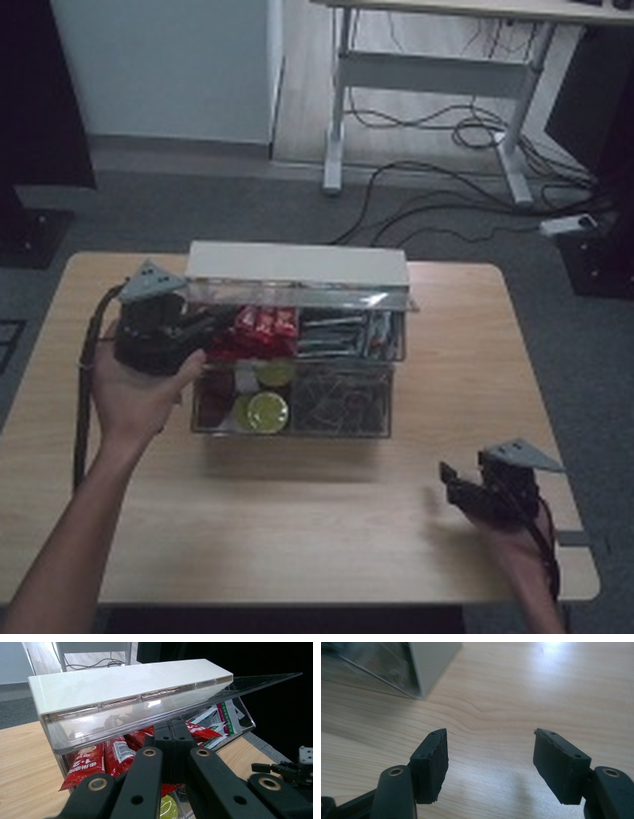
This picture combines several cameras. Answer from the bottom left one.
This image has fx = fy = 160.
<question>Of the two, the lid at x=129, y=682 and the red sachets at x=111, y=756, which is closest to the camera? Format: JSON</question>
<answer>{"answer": "red sachets"}</answer>
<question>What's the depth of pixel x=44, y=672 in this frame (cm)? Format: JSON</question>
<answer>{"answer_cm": 176.1}</answer>
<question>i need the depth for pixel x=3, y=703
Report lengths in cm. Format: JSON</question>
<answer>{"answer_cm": 124.9}</answer>
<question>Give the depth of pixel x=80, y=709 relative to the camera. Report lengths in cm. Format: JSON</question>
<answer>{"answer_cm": 14.0}</answer>
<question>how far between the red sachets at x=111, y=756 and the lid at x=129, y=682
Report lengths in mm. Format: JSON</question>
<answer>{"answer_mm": 92}</answer>
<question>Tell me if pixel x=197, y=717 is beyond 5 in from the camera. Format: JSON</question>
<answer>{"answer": true}</answer>
